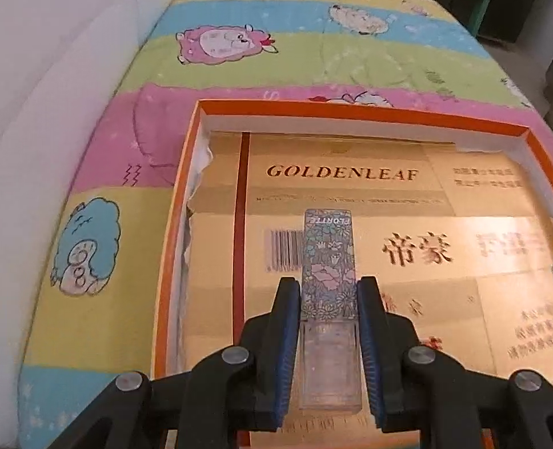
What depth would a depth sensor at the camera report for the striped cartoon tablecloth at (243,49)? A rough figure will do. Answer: Estimated at 36cm.
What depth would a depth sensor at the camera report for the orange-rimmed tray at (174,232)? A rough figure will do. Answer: Estimated at 19cm.
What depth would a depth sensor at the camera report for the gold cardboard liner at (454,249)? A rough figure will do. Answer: Estimated at 21cm.
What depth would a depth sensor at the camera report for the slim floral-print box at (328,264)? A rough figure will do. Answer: Estimated at 12cm.
